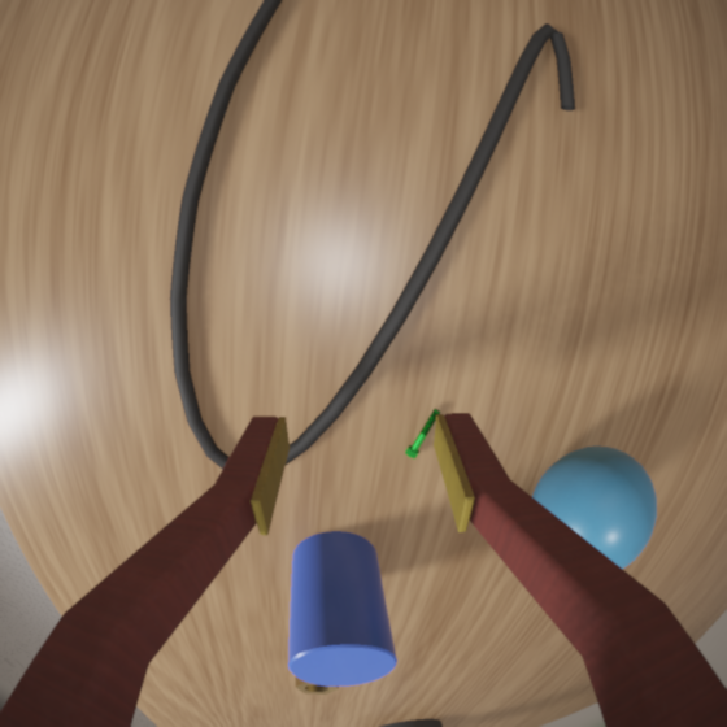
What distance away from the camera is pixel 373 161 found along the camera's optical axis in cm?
10.3

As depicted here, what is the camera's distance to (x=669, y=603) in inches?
10.11

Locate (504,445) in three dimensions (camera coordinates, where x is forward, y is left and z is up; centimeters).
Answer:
(14.3, -5.8, -3.4)

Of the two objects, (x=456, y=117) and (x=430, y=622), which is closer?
(x=456, y=117)

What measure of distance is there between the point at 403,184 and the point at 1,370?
0.180 metres

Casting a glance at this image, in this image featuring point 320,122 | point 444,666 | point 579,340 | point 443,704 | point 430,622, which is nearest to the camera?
point 320,122

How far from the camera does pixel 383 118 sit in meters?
0.099

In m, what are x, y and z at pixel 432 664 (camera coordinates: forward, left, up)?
(0.206, -0.050, -0.218)

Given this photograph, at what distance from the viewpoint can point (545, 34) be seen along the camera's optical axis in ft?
0.278

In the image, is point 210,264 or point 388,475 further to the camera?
point 388,475

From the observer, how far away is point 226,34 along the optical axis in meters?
0.082

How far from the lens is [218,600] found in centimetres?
16.0

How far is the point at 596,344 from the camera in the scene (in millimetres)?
132

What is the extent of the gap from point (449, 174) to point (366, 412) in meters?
0.085

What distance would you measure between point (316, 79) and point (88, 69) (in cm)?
8.6

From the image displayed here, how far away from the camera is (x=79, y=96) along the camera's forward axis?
8.0cm

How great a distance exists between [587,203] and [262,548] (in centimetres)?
19.5
